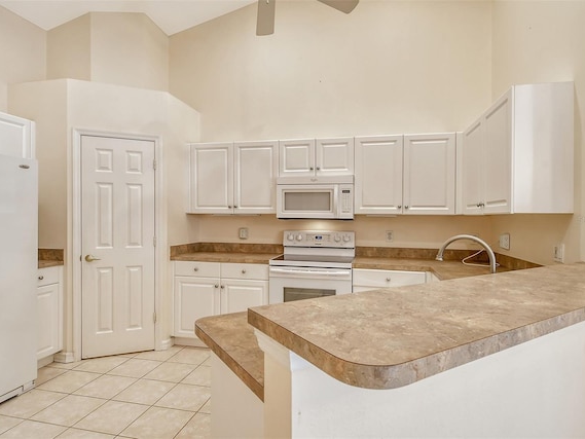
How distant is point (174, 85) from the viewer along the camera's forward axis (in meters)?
4.05

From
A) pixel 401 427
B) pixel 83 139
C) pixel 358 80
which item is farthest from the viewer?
pixel 358 80

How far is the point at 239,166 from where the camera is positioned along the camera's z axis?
355cm

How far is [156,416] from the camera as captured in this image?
2206 millimetres

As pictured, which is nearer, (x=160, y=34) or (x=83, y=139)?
(x=83, y=139)

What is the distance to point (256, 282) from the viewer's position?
3289 millimetres

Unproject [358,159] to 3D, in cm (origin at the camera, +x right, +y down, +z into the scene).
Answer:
(63, -57, 331)

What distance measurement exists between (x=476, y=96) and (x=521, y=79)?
0.84 meters

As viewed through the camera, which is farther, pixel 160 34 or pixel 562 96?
pixel 160 34

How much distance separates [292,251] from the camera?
11.9ft

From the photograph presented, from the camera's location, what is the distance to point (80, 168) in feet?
9.85

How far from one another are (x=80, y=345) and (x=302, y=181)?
2.50 meters

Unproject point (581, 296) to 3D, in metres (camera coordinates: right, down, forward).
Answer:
(0.84, 0.22, 1.02)

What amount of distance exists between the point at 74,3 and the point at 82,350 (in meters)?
3.21

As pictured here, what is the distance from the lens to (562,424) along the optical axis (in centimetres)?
104

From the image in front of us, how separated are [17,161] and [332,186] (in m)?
2.49

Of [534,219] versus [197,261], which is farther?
[197,261]

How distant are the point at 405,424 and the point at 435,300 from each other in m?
0.32

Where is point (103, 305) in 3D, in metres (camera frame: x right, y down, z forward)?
(-1.72, 0.78, 3.10)

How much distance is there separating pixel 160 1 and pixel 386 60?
238 cm

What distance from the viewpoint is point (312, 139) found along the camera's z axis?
11.1 feet

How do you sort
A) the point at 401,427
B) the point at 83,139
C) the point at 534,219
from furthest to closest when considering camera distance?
the point at 83,139 → the point at 534,219 → the point at 401,427

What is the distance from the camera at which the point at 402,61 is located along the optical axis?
3513 mm
